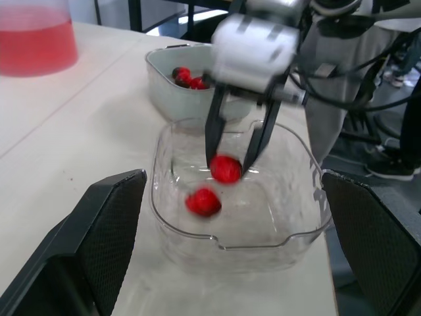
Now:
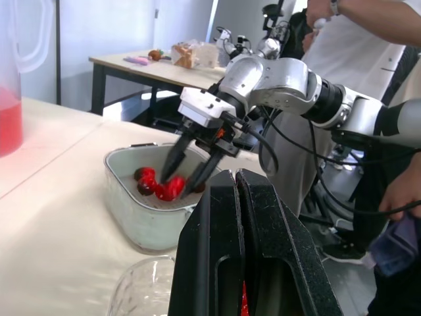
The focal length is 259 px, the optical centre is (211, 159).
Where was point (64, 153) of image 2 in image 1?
[113, 64]
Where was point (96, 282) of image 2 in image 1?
[148, 148]
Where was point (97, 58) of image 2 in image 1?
out of view
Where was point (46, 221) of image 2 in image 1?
[107, 111]
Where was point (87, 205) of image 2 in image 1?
[136, 101]
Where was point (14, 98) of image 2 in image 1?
[65, 14]
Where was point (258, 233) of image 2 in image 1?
on the gripper
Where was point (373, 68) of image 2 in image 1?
out of view
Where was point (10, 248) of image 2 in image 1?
[86, 127]
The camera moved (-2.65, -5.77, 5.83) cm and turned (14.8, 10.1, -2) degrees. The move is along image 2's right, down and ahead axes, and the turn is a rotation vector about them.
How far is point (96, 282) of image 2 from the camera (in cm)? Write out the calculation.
Same point in image 1: (148, 148)
Lens distortion: small
Corrected for the turn = (148, 148) rotated by (-14.8, -10.1, 2) degrees = (94, 214)
Disparity in y = 214 - 282 = -68 px
Pixels from centre = 214 - 159 = 55 px
Depth = (focal length * move down - pixels from centre * move ahead) / disparity = (259 * (-5.77) - 55 * 5.83) / (-68) = (-1494.43 - 320.65) / (-68) = -1815.08 / (-68) = 26.7 cm
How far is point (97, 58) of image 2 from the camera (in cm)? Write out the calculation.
Same point in image 1: out of view, so can't triangulate
Depth ≈ 111.6 cm
